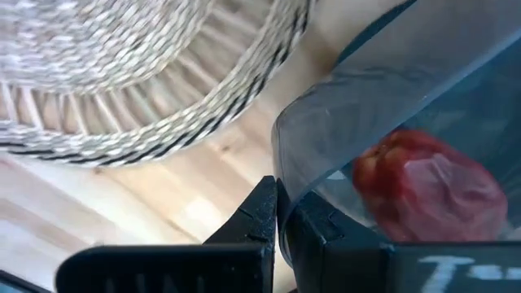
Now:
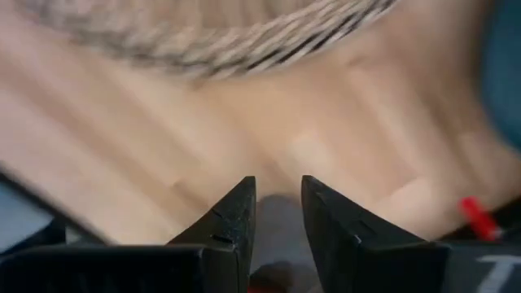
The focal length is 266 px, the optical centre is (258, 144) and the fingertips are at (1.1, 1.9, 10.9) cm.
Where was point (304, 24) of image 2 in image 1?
[173, 127]
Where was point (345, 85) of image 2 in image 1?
[220, 165]
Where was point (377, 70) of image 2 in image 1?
[244, 154]
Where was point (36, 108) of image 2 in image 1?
out of view
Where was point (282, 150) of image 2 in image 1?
[178, 214]
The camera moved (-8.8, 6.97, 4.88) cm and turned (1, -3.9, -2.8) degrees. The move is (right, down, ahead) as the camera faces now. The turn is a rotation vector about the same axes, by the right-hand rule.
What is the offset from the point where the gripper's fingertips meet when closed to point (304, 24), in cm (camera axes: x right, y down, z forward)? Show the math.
Match in image 1: (173, 127)
Lens distortion: small
Corrected for the turn = (173, 127) rotated by (-1, 3.9, 2.8) degrees = (193, 128)
Shift in x = 193 - 304 = -111 px
Pixels from centre = 193 - 258 = -65 px
Depth = (focal length * move right - pixels from centre * move ahead) / shift = (266 * (-8.8) - (-65) * 4.88) / (-111) = (-2340.8 - (-317.2)) / (-111) = -2023.6 / (-111) = 18.2 cm
Right of the camera = (x - centre x) * depth / focal length = (304 - 258) * 18.2 / 266 = 3.1 cm
Down from the camera = (y - centre y) * depth / focal length = (24 - 144) * 18.2 / 266 = -8.2 cm
From the fingertips = (right, down, depth) - fingertips = (3.1, -8.2, 18.2) - (1.1, 1.9, 10.9) = (2.0, -10.1, 7.3) cm
Between the fingers? no
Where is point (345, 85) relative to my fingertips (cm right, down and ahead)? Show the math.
Match in image 1: (220, 165)
Lens distortion: small
Corrected for the turn = (220, 165) rotated by (-1, 3.9, 2.8) degrees = (237, 168)
Shift in x = 237 - 345 = -108 px
Pixels from centre = 237 - 258 = -21 px
Depth = (focal length * move right - pixels from centre * move ahead) / shift = (266 * (-8.8) - (-21) * 4.88) / (-108) = (-2340.8 - (-102.48)) / (-108) = -2238.32 / (-108) = 20.7 cm
Right of the camera = (x - centre x) * depth / focal length = (345 - 258) * 20.7 / 266 = 6.8 cm
Down from the camera = (y - centre y) * depth / focal length = (85 - 144) * 20.7 / 266 = -4.6 cm
From the fingertips = (right, down, depth) - fingertips = (6.8, -4.6, 20.7) - (1.1, 1.9, 10.9) = (5.7, -6.5, 9.8) cm
Between the fingers? no
